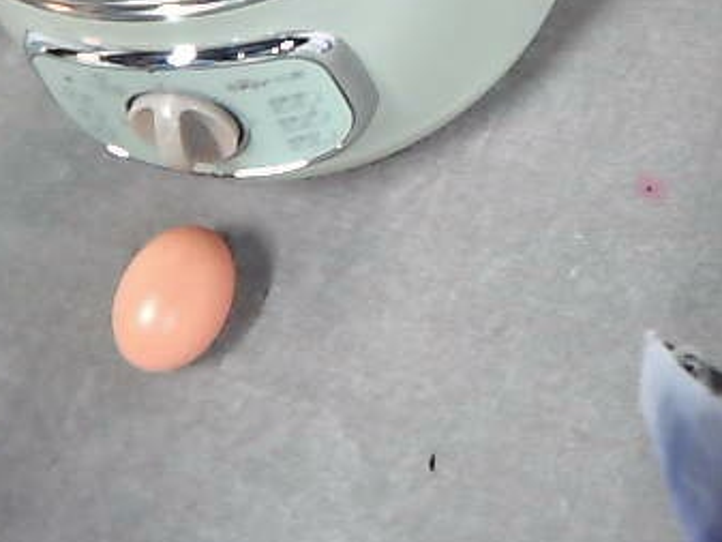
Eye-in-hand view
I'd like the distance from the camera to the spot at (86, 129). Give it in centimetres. 35.6 centimetres.
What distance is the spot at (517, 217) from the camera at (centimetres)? 37.8 centimetres.
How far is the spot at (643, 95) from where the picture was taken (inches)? 15.1 inches.
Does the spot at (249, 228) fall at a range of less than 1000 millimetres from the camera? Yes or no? Yes.
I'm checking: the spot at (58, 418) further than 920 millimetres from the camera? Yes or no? No.
